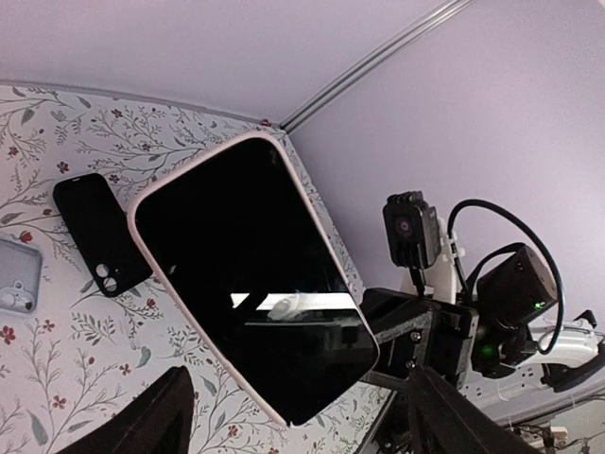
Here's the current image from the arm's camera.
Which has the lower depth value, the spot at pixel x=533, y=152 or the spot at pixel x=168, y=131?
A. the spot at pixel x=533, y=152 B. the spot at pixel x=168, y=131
B
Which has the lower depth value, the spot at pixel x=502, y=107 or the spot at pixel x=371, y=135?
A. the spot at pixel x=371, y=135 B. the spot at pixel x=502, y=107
B
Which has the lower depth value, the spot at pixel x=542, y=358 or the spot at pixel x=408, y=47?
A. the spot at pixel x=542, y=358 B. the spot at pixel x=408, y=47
A
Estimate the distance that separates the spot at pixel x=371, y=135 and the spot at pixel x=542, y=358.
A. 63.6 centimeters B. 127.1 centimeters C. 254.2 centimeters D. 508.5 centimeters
A
